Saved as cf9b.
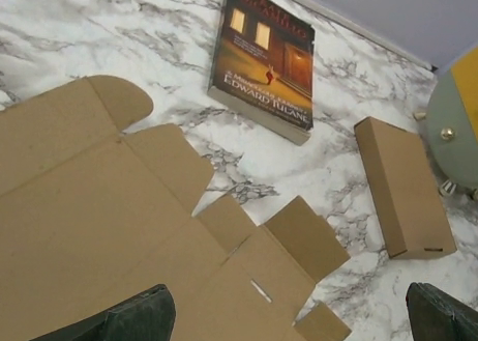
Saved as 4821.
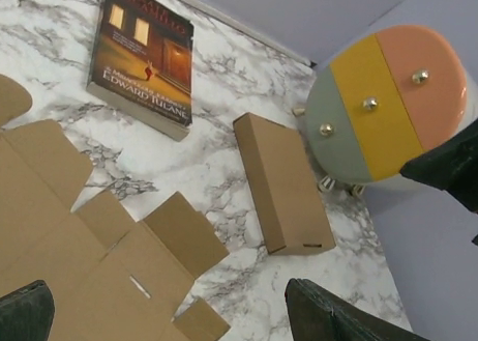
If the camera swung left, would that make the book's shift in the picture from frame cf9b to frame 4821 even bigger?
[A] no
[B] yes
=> [A]
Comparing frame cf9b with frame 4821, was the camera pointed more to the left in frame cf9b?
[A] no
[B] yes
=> [B]
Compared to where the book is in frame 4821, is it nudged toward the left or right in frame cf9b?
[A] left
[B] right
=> [B]
